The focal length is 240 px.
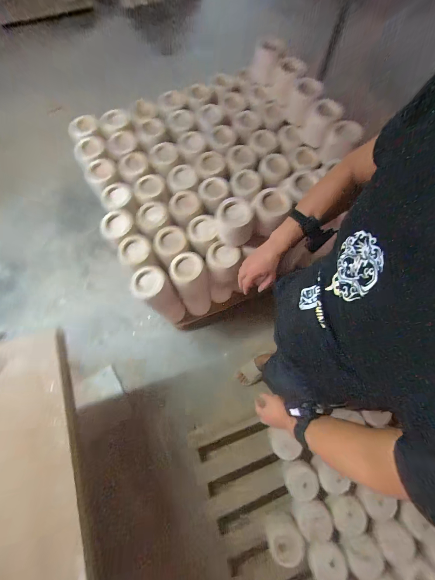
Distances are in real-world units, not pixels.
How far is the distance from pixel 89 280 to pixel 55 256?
30.8cm

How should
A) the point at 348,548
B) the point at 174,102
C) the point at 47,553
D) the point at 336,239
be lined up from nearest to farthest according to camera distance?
the point at 336,239 < the point at 47,553 < the point at 348,548 < the point at 174,102

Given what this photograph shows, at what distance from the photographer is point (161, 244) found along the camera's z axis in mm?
893

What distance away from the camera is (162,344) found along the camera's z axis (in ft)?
4.376

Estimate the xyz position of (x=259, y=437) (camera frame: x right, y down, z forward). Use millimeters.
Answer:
(201, 714, 1163)

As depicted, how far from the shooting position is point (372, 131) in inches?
34.43

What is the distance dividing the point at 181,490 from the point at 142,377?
0.525 m

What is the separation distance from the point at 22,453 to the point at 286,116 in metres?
1.559

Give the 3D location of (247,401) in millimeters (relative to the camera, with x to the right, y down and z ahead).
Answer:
(154, 577, 1236)

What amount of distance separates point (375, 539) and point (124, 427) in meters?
1.098

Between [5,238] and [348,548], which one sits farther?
[5,238]

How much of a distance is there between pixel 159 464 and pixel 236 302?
838 mm

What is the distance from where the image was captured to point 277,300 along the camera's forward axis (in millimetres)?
649

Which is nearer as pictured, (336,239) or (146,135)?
(336,239)

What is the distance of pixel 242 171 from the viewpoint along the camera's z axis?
99.0cm

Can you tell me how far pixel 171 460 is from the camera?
1.099 meters

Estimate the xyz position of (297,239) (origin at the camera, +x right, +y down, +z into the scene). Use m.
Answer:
(0.193, -0.121, 0.575)

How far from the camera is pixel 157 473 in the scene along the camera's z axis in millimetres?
1069

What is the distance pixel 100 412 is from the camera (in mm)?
1155

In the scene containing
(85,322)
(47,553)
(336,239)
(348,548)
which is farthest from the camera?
(85,322)

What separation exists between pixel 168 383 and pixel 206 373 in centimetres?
20.5

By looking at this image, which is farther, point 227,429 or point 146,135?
point 227,429

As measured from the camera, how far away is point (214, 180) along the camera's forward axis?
0.948m
